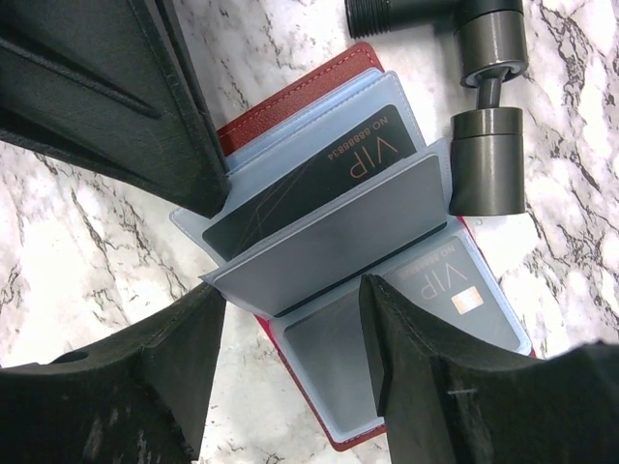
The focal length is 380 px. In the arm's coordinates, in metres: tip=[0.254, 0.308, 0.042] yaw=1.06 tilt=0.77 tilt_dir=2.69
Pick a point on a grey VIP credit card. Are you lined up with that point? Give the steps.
Grey VIP credit card: pixel (379, 142)
Going straight down, the gripper lands at: (297, 284)
Gap right in the image ≈ 0.032 m
Gap up in the image ≈ 0.053 m
Image right, in the arm's axes = (cos(yaw), sin(yaw)) = (cos(1.06), sin(1.06)) = (0.489, 0.872)
Image up, in the arm's axes = (-sin(yaw), cos(yaw)) = (-0.872, 0.489)
Move = gap right × image right + gap up × image up = 0.032 × (0.489, 0.872) + 0.053 × (-0.872, 0.489) = (-0.031, 0.054) m
Goal = tip + move = (0.254, 0.308) + (-0.031, 0.054) = (0.223, 0.362) m
Distance to move = √((-0.031)² + 0.054²) = 0.062 m
Lined up (within 0.02 m)? 0.062 ≥ 0.02, so no
